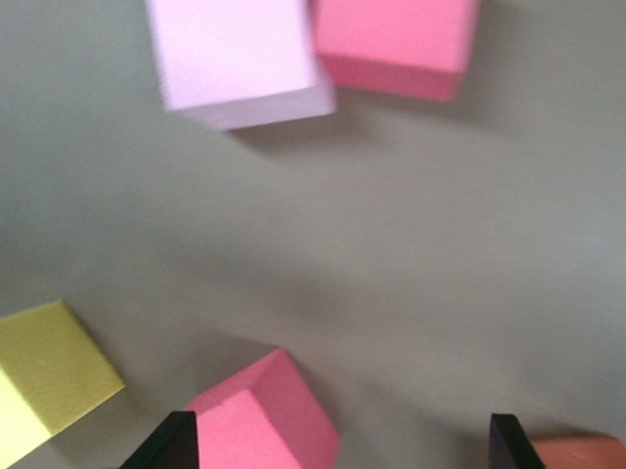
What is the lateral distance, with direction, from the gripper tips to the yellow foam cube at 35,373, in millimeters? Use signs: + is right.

-150

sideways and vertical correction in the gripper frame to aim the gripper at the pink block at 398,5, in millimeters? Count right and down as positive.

[+19, -156]

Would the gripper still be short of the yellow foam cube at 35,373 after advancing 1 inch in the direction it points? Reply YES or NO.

YES

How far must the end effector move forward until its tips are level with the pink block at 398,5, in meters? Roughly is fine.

0.04

